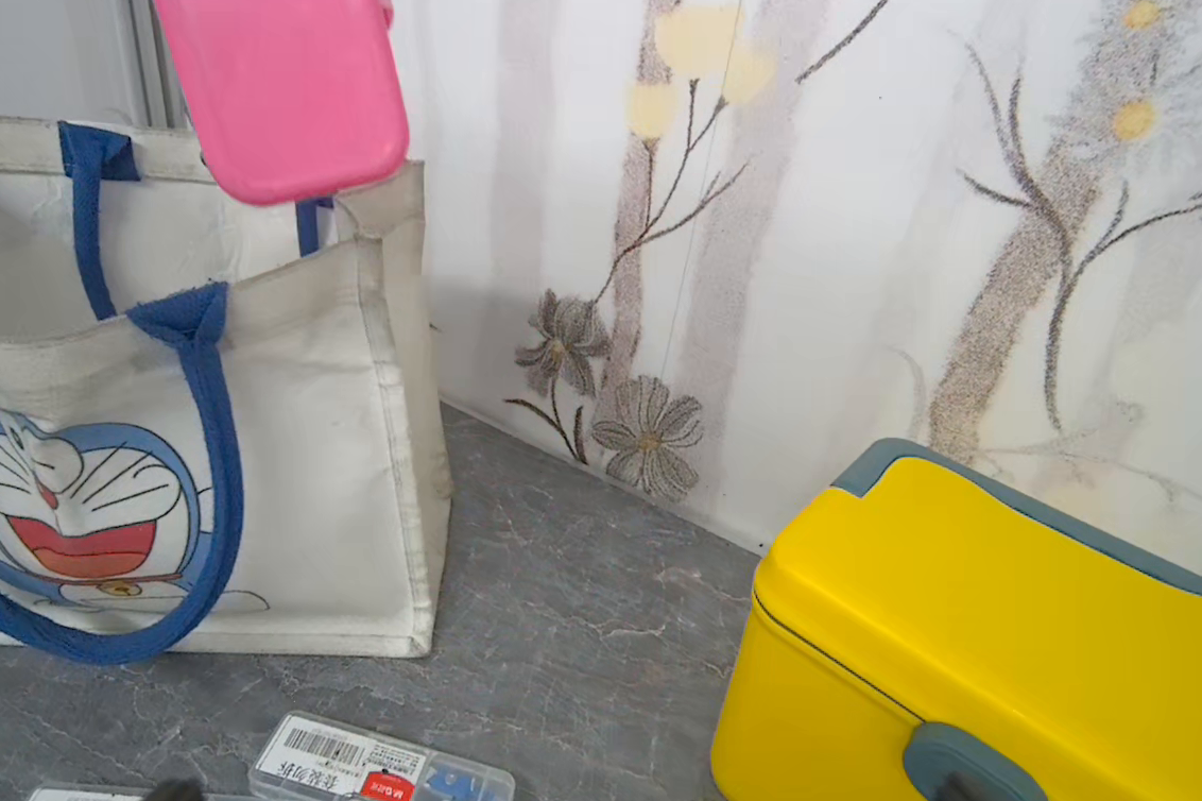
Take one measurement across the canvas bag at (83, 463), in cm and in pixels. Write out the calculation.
Real span ≈ 28.3 cm
Edge pixels: (76, 125), (88, 659)
Span in pixels = √((88 - 76)² + (659 - 125)²) = 534 px
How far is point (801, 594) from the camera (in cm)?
29.6
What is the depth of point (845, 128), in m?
0.447
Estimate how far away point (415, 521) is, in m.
0.388
